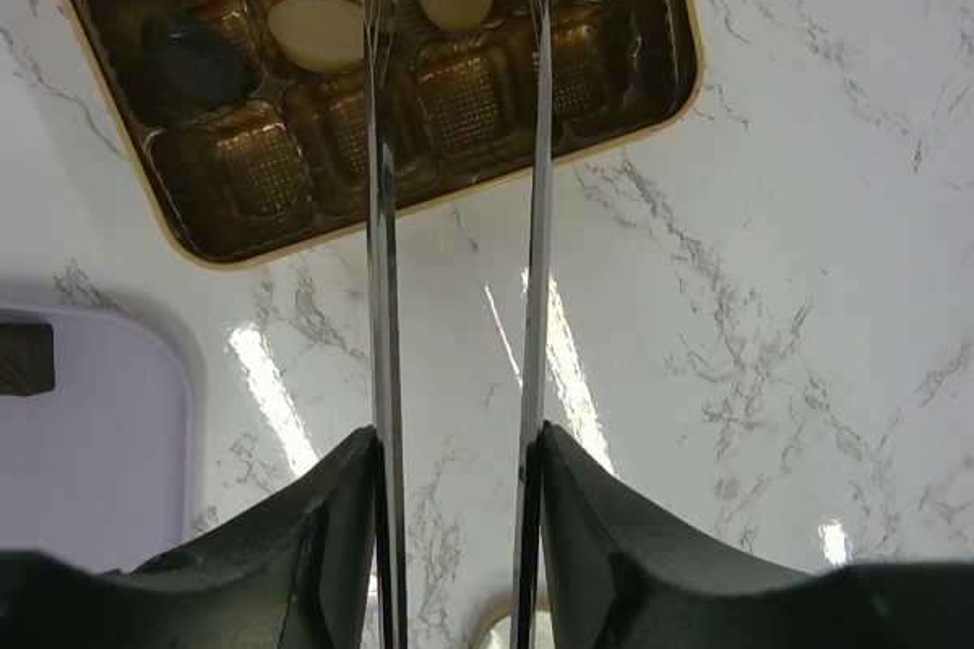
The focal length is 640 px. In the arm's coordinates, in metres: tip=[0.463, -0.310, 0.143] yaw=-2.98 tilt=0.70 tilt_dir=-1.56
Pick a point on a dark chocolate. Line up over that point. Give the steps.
Dark chocolate: pixel (8, 357)
Going straight down, the gripper lands at: (422, 347)
Error right in the image ~ -0.156 m
Error up in the image ~ 0.003 m
Image right, in the arm's axes = (cos(yaw), sin(yaw)) = (cos(-2.98), sin(-2.98)) = (-0.987, -0.161)
Image up, in the arm's axes = (-sin(yaw), cos(yaw)) = (0.161, -0.987)
Move = error right * image right + error up * image up = -0.156 * (-0.987, -0.161) + 0.003 * (0.161, -0.987) = (0.154, 0.022) m
New position = tip + move = (0.463, -0.310) + (0.154, 0.022) = (0.617, -0.288) m
Distance to move = sqrt(0.154**2 + 0.022**2) = 0.156 m
Lined up before the move (within 0.02 m)? 0.156 >= 0.02, so no
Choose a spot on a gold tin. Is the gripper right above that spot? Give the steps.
Gold tin: pixel (250, 182)
Going straight down, the gripper lands at: (422, 347)
Error right in the image ~ -0.065 m
Error up in the image ~ 0.067 m
Image right, in the arm's axes = (cos(yaw), sin(yaw)) = (cos(-2.98), sin(-2.98)) = (-0.987, -0.161)
Image up, in the arm's axes = (-sin(yaw), cos(yaw)) = (0.161, -0.987)
Move = error right * image right + error up * image up = -0.065 * (-0.987, -0.161) + 0.067 * (0.161, -0.987) = (0.075, -0.056) m
New position = tip + move = (0.463, -0.310) + (0.075, -0.056) = (0.538, -0.366) m
Distance to move = sqrt(0.075**2 + (-0.056)**2) = 0.094 m
Lined up (within 0.02 m)? 0.094 >= 0.02, so no
